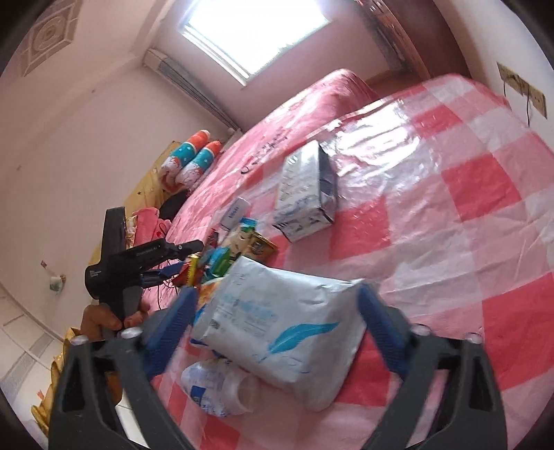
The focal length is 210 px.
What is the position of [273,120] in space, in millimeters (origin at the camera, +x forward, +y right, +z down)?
(1325, -38, -740)

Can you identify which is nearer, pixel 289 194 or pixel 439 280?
pixel 439 280

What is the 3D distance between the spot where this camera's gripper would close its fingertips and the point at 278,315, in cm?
2.4

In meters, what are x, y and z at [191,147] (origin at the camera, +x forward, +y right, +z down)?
(1.977, -0.912, -0.845)

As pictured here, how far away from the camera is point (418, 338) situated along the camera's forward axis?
6.1 cm

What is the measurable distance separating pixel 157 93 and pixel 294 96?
1.979 m

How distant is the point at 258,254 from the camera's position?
23.8 cm

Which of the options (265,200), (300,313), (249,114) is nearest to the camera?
(300,313)

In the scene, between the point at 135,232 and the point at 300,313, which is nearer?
the point at 300,313

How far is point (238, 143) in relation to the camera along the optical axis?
186.5 centimetres

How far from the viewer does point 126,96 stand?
1.916 meters

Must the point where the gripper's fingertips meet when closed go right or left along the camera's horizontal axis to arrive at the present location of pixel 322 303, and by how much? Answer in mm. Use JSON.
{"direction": "right", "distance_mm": 26}

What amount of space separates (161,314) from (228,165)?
144.0cm

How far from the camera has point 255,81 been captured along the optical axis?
2.235 m

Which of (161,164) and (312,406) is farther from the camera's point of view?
(161,164)

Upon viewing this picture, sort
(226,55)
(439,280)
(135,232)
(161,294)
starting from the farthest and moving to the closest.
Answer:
(226,55)
(135,232)
(161,294)
(439,280)

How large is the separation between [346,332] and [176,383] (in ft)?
0.875

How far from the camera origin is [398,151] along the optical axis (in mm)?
187

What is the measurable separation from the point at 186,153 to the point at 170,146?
677mm

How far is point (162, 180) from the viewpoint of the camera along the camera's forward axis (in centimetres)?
203.9

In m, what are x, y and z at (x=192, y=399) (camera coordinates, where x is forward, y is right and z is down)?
(0.145, -0.084, 0.166)

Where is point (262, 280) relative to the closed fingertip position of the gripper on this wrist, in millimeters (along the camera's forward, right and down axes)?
(33, -14, 4)

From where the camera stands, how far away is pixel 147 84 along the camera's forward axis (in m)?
2.129

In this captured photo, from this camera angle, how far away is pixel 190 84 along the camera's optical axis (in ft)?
7.564

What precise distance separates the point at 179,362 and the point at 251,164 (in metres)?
0.844

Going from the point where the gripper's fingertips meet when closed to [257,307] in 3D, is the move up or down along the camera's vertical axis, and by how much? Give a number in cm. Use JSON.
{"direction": "down", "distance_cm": 2.1}

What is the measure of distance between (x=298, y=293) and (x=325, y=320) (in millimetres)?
28
